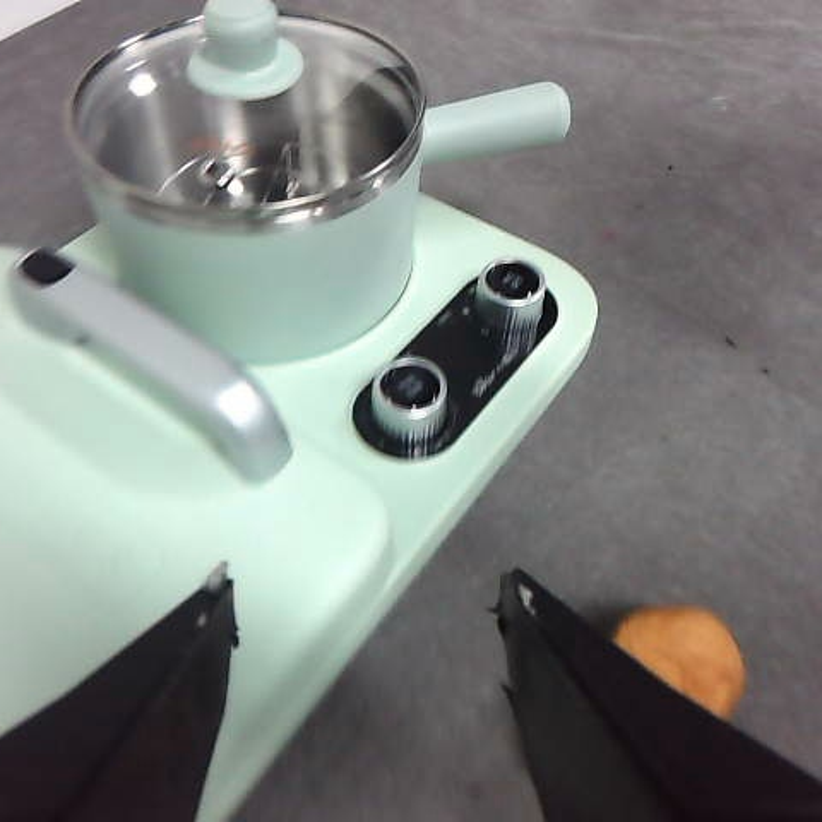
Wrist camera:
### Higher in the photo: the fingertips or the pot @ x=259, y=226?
the pot @ x=259, y=226

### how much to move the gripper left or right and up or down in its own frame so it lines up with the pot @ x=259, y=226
4.4 cm left / 3.2 cm up

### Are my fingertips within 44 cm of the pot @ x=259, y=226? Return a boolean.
true

